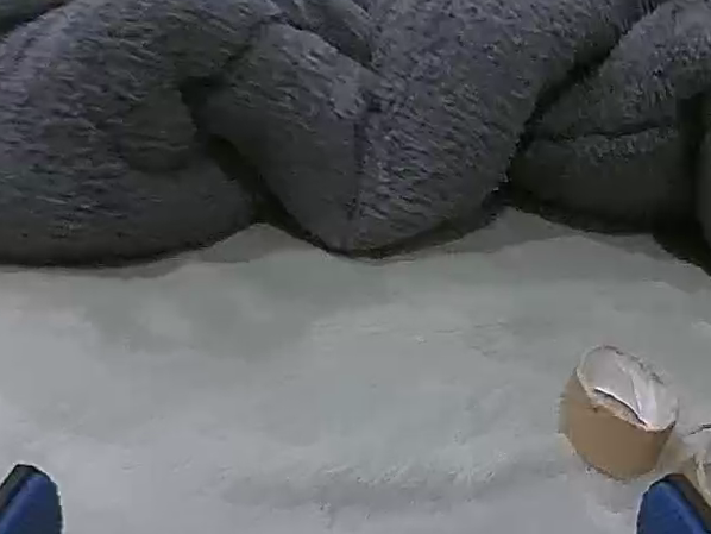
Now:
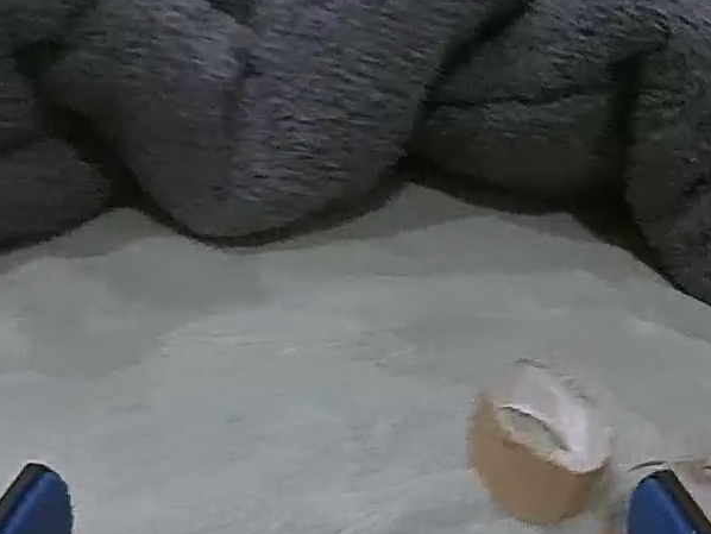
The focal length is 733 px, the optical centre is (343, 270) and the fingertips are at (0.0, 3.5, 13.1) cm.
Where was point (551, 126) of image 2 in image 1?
[630, 156]
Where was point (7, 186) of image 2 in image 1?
[172, 200]
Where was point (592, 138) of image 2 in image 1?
[666, 167]
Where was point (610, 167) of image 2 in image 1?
[683, 192]
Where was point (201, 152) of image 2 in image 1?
[335, 176]
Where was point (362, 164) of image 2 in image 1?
[471, 188]
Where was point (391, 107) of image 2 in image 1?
[495, 140]
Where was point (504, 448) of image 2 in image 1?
[590, 412]
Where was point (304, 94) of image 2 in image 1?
[422, 128]
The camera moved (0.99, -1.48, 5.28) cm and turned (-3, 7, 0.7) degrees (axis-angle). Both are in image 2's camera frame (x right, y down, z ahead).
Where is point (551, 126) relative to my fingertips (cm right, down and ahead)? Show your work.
Match in image 1: (630, 156)
Lens distortion: too large to triangulate
Depth ≈ 30.6 cm
Right of the camera ≈ 9.0 cm
Down from the camera ≈ -6.3 cm
Offset = (right, down, depth) - fingertips = (9.0, -6.3, 30.6) - (0.0, 3.5, 13.1) = (9.0, -9.8, 17.5) cm
Between the fingers? no
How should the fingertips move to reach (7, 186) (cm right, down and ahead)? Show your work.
Match in image 1: (172, 200)
Lens distortion: too large to triangulate
Depth ≈ 25.3 cm
Right of the camera ≈ -12.6 cm
Down from the camera ≈ -3.2 cm
Offset = (right, down, depth) - fingertips = (-12.6, -3.2, 25.3) - (0.0, 3.5, 13.1) = (-12.6, -6.7, 12.2) cm
Between the fingers? no
